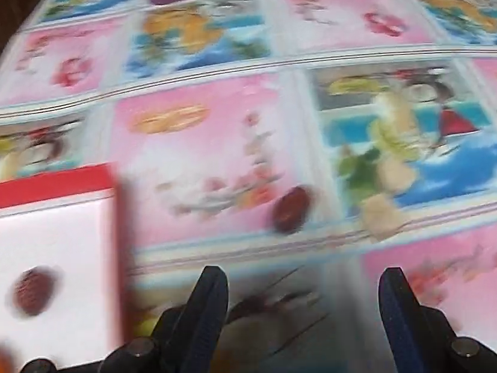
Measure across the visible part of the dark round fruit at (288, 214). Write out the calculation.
Actual span: about 2.8 cm
Edge pixels: (282, 232), (299, 186)
Apparent span = sqrt((299 - 282)^2 + (232 - 186)^2) = 49 px
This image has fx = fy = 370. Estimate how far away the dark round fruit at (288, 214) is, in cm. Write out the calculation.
Depth = focal length * actual span / apparent span = 370 * 2.8 / 49 = 21.1 cm
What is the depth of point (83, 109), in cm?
25.5
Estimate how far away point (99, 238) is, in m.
0.186
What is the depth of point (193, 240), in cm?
19.3
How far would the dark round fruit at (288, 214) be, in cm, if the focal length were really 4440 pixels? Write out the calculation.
Depth = focal length * actual span / apparent span = 4440 * 2.8 / 49 = 253.7 cm
